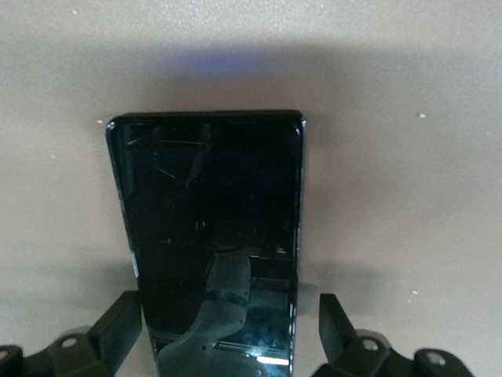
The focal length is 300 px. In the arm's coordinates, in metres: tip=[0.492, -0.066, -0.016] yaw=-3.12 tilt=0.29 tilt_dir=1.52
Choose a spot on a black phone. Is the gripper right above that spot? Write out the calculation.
Black phone: pixel (212, 235)
Where the gripper would land: (233, 300)
Offset right in the image ~ -0.005 m
Offset up in the image ~ 0.055 m
Image right, in the arm's axes = (cos(yaw), sin(yaw)) = (cos(-3.12), sin(-3.12)) = (-1.000, -0.022)
Image up, in the arm's axes = (-sin(yaw), cos(yaw)) = (0.022, -1.000)
Move = offset right * image right + offset up * image up = -0.005 * (-1.000, -0.022) + 0.055 * (0.022, -1.000) = (0.006, -0.055) m
Target = tip + move = (0.492, -0.066) + (0.006, -0.055) = (0.498, -0.121) m
Distance to move = sqrt(0.006**2 + (-0.055)**2) = 0.055 m
Lined up (within 0.02 m)? 0.055 >= 0.02, so no
